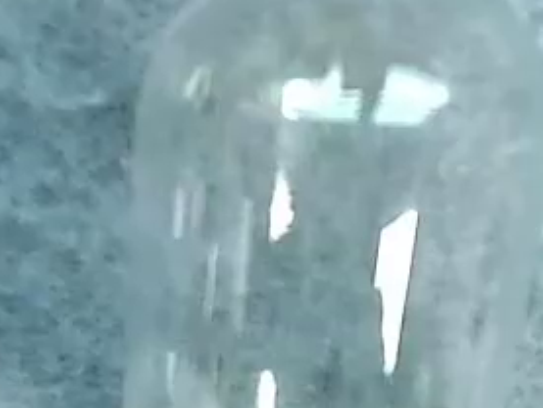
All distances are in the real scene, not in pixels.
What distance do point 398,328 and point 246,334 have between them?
0.75 inches

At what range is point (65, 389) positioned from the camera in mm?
120

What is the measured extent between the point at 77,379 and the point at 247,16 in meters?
0.05

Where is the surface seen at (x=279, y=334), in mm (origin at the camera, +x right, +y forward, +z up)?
(1, 109, -16)

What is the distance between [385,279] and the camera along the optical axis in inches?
4.19

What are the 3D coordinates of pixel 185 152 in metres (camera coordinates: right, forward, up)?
(-0.010, 0.104, 0.006)

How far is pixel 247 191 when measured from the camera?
104 millimetres

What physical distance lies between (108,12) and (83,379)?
1.90 inches

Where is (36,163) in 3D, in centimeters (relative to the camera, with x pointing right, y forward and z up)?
(-2.9, 11.2, 0.5)

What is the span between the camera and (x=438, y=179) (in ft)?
0.34

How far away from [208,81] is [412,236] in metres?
0.03

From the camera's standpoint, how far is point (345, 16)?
3.90 inches

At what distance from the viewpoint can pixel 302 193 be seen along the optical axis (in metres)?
0.10

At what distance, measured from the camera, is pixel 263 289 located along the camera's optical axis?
4.23 inches

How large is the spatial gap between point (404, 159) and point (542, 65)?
20 millimetres

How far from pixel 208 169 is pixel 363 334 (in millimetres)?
28

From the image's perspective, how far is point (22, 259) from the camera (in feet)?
0.38

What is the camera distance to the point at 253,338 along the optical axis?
109 mm
